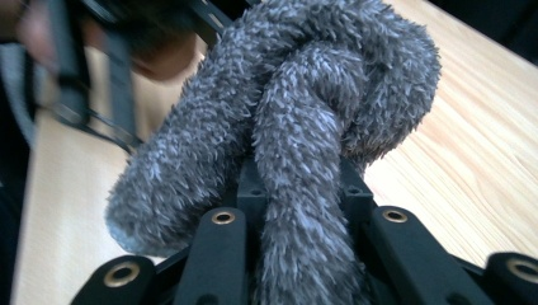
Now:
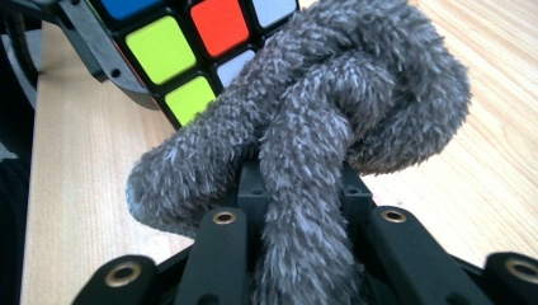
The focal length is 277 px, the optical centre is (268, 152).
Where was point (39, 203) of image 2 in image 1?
[33, 241]
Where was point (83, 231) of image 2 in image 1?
[77, 272]
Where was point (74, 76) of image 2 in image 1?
hidden
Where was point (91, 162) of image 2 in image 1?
[89, 198]
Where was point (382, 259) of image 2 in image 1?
on the gripper
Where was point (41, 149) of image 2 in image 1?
[37, 183]
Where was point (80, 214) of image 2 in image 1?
[75, 253]
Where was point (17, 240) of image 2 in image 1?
out of view
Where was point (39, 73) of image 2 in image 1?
[40, 104]
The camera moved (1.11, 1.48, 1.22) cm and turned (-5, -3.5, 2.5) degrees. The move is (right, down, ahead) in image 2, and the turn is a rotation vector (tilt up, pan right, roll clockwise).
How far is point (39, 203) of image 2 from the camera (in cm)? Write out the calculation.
Match in image 1: (33, 241)
Lens distortion: small
Corrected for the turn = (33, 241) rotated by (5, 3.5, -2.5) degrees = (69, 221)
Disparity in x = 69 - 39 = 30 px
Pixels from centre = 69 - 268 = -199 px
Depth = (focal length × move right - pixels from centre × move ahead) / disparity = (277 × 1.11 - (-199) × 1.22) / 30 = (307.47 - (-242.78)) / 30 = 550.25 / 30 = 18.3 cm
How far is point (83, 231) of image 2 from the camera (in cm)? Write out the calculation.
Match in image 1: (77, 272)
Lens distortion: small
Corrected for the turn = (77, 272) rotated by (5, 3.5, -2.5) degrees = (111, 248)
Disparity in x = 111 - 83 = 28 px
Pixels from centre = 111 - 268 = -157 px
Depth = (focal length × move right - pixels from centre × move ahead) / disparity = (277 × 1.11 - (-157) × 1.22) / 28 = (307.47 - (-191.54)) / 28 = 499.01 / 28 = 17.8 cm
